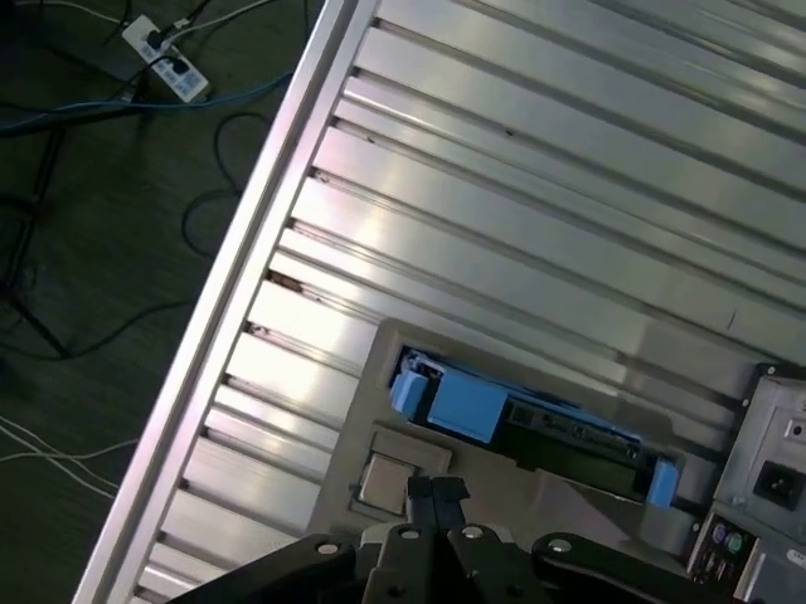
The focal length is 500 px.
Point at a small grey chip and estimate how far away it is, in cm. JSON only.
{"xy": [384, 476], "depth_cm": 33.4}
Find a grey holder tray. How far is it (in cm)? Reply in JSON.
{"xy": [567, 495], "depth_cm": 34.3}
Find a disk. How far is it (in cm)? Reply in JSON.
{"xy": [542, 432], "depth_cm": 19.9}
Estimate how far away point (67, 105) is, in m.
1.168
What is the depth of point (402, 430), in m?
0.341
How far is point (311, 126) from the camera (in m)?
0.359
